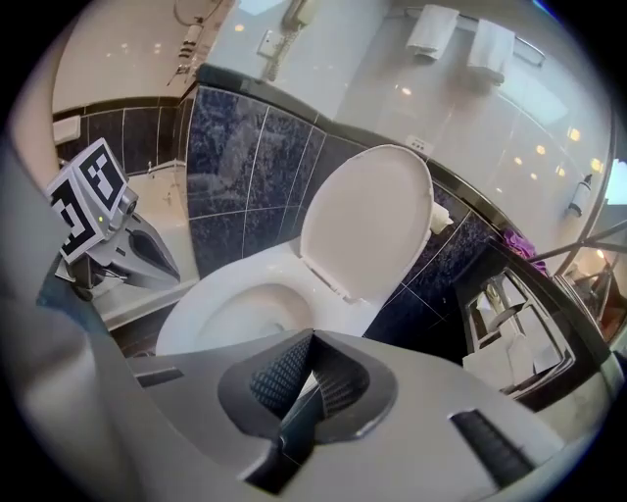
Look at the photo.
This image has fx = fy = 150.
How far off is the point at (344, 127) from the point at (335, 272)? [cm] Answer: 63.8 centimeters
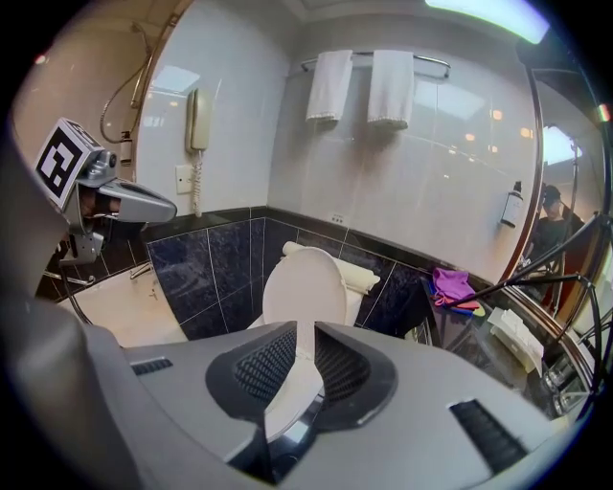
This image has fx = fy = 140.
How far off is the point at (411, 300) from the point at (178, 278)? [cm] Answer: 95.3 centimeters
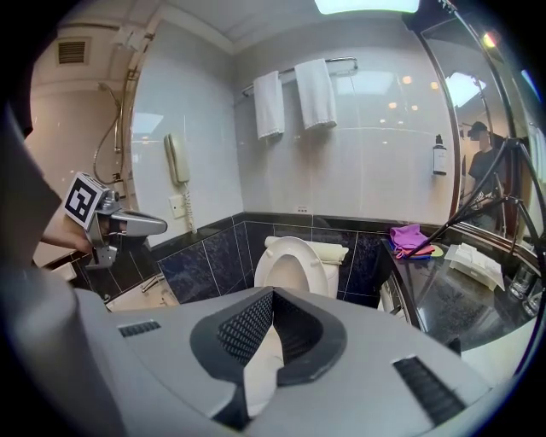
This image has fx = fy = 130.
How far off is the point at (179, 152) from the point at (328, 167)? [cm] Answer: 63.2 centimeters
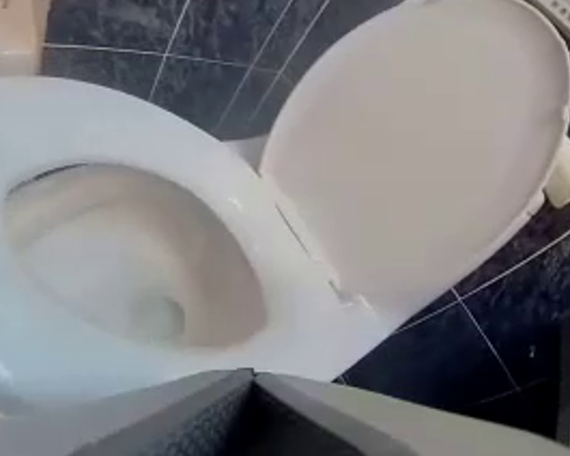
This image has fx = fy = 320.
How far off is the point at (153, 302) from the point at (420, 285)? [cm] Answer: 41.8 centimeters
